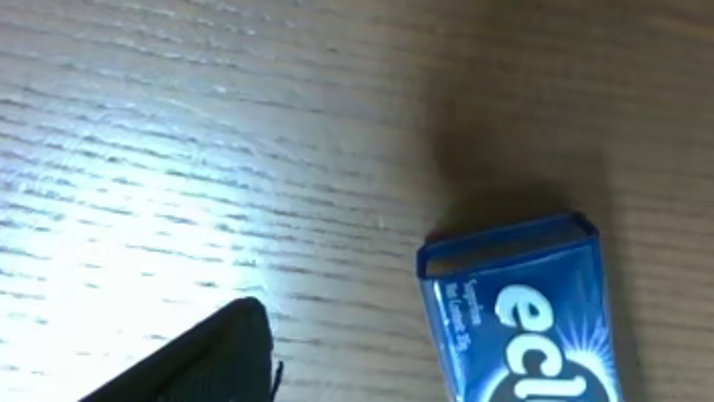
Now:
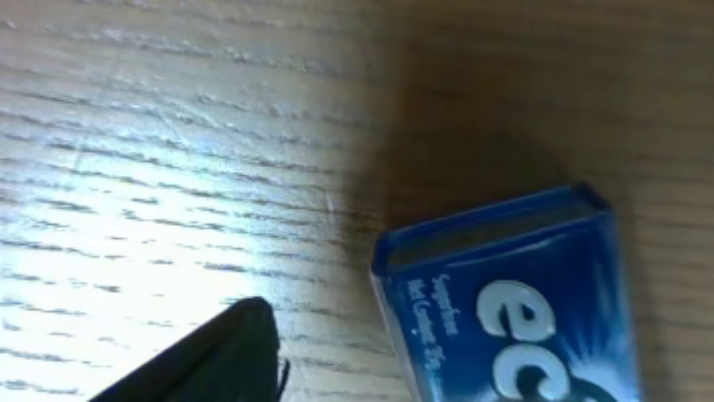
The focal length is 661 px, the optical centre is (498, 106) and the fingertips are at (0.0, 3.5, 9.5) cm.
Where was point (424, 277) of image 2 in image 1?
[458, 281]
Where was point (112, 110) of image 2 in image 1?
[215, 147]
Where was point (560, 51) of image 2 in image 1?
[562, 109]
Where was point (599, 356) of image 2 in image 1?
[586, 344]
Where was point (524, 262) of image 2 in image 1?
[532, 273]
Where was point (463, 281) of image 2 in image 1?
[486, 285]
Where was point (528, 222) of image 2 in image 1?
[536, 241]
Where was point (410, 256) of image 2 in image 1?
[445, 265]
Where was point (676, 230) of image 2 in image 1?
[648, 249]
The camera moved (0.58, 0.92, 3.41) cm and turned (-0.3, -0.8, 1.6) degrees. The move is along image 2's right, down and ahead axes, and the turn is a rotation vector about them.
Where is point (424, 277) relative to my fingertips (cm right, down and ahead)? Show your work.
Match in image 1: (458, 281)
Lens distortion: small
Without the rotation = (458, 281) rotated by (0.3, 0.8, -1.6) degrees = (472, 278)
Parallax in x = 472 - 424 = 48 px
Pixels from centre = 472 - 498 = -26 px
Depth = (focal length * move right - pixels from centre * move ahead) / parallax = (661 * 0.58 - (-26) * 3.41) / 48 = (383.38 - (-88.66)) / 48 = 472.04 / 48 = 9.8 cm
Right of the camera = (x - centre x) * depth / focal length = (424 - 498) * 9.8 / 661 = -1.1 cm
Down from the camera = (y - centre y) * depth / focal length = (277 - 106) * 9.8 / 661 = 2.5 cm
From the fingertips = (right, down, depth) - fingertips = (-1.1, 2.5, 9.8) - (0.0, 3.5, 9.5) = (-1.1, -1.0, 0.3) cm
Would closing now pinch that exact spot? maybe
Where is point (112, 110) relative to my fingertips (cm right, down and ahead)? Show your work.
Match in image 1: (215, 147)
Lens distortion: small
Without the rotation = (215, 147) rotated by (0.3, 0.8, -1.6) degrees = (227, 151)
Parallax in x = 227 - 112 = 115 px
Pixels from centre = 227 - 498 = -271 px
Depth = (focal length * move right - pixels from centre * move ahead) / parallax = (661 * 0.58 - (-271) * 3.41) / 115 = (383.38 - (-924.11)) / 115 = 1307.49 / 115 = 11.4 cm
Right of the camera = (x - centre x) * depth / focal length = (112 - 498) * 11.4 / 661 = -6.7 cm
Down from the camera = (y - centre y) * depth / focal length = (110 - 106) * 11.4 / 661 = 0.1 cm
From the fingertips = (right, down, depth) - fingertips = (-6.7, 0.1, 11.4) - (0.0, 3.5, 9.5) = (-6.7, -3.4, 1.9) cm
Would closing now pinch that exact spot? no
